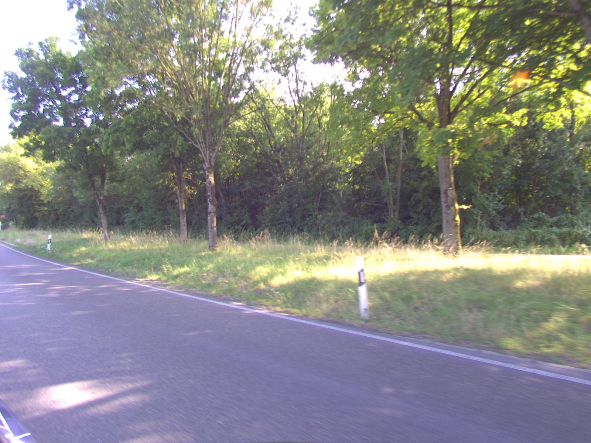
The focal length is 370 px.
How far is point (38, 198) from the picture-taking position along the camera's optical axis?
58.5m

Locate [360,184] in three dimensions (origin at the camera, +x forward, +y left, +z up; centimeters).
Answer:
(3060, -534, 301)

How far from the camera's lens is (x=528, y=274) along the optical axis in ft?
32.5

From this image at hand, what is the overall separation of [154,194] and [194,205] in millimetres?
3839

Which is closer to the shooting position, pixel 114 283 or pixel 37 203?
pixel 114 283

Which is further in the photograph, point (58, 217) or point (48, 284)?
point (58, 217)

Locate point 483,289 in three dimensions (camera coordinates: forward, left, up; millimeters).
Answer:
(7228, -3632, -1287)

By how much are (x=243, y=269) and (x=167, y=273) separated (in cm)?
230

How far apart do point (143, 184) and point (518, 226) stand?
33565 millimetres

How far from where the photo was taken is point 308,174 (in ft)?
80.5

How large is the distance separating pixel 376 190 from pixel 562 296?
68.4ft

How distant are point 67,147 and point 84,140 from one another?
129 centimetres

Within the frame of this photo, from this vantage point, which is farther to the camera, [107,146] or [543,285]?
[107,146]

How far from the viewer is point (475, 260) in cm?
1255

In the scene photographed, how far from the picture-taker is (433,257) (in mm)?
13430

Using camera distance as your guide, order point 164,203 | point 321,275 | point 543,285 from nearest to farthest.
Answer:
point 543,285 → point 321,275 → point 164,203

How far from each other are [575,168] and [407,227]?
9.84m

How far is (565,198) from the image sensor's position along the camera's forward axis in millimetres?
22599

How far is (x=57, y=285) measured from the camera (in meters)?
9.43

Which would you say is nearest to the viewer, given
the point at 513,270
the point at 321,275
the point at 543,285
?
the point at 543,285

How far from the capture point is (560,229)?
19299 millimetres

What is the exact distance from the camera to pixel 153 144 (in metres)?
20.8

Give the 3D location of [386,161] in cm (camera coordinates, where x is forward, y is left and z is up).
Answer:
(2779, -682, 435)
